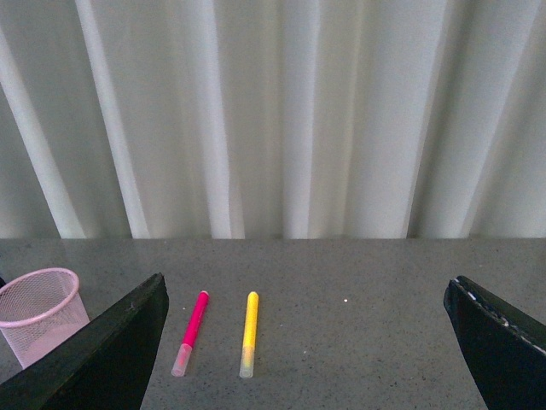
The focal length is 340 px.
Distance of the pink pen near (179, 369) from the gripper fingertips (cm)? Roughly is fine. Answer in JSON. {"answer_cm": 36}
